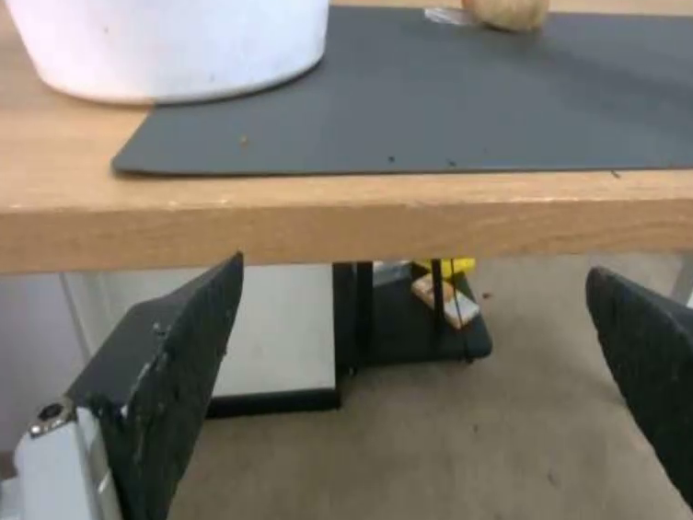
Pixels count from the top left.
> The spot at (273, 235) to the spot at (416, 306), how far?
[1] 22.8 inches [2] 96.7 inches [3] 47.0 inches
[3]
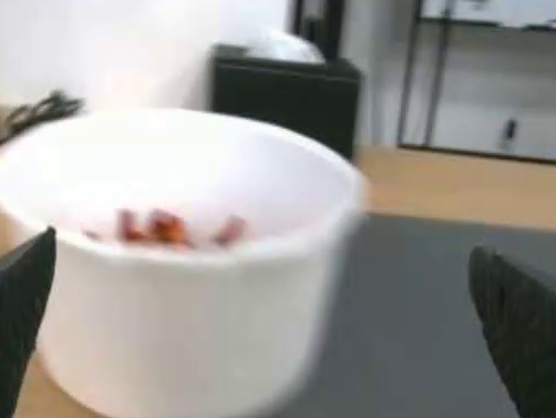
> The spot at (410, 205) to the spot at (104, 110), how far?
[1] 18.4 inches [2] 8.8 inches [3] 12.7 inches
[1]
